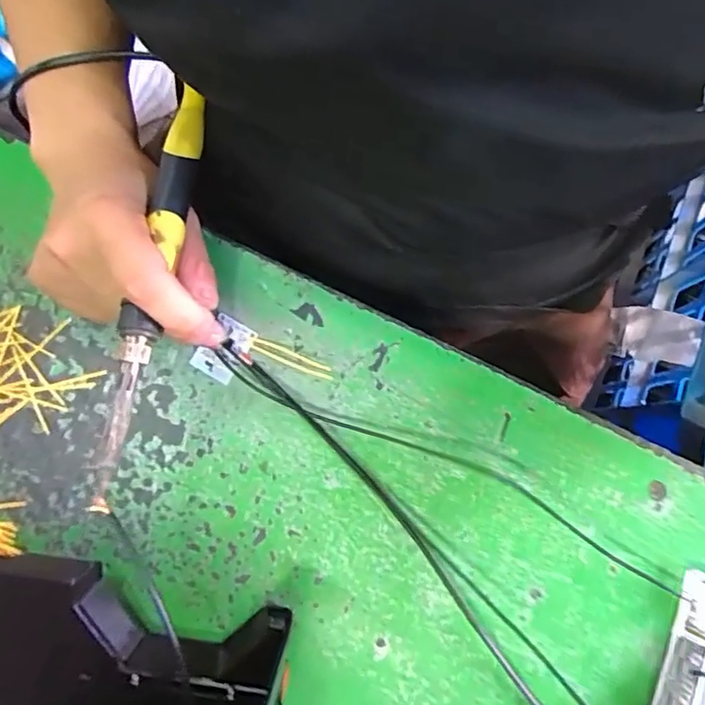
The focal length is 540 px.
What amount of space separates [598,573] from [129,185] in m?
0.291

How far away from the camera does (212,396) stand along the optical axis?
0.298 m

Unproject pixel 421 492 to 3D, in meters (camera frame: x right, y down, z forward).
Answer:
(0.036, 0.068, 0.282)

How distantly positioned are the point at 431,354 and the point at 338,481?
81 millimetres

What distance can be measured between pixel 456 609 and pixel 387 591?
0.111 feet

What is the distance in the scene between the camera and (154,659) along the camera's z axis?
10.81 inches

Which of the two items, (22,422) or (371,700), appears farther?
(22,422)

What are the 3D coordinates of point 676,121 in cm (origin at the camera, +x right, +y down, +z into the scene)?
(10.6, -7.6, 16.3)

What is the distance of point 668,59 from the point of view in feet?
0.481

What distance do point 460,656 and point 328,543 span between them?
0.080m

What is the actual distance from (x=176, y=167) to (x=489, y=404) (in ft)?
0.651

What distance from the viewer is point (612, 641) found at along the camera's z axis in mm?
267

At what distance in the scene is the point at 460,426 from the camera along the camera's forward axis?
0.932 ft

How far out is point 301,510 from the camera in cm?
28.7

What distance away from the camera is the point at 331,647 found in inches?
10.97

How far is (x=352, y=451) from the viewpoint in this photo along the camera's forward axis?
288 millimetres

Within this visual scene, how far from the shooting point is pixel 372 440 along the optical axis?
0.288m

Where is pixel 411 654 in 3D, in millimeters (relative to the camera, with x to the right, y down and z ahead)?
(29, 139, 275)

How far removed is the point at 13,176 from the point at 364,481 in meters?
0.274

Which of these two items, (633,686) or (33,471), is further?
(33,471)
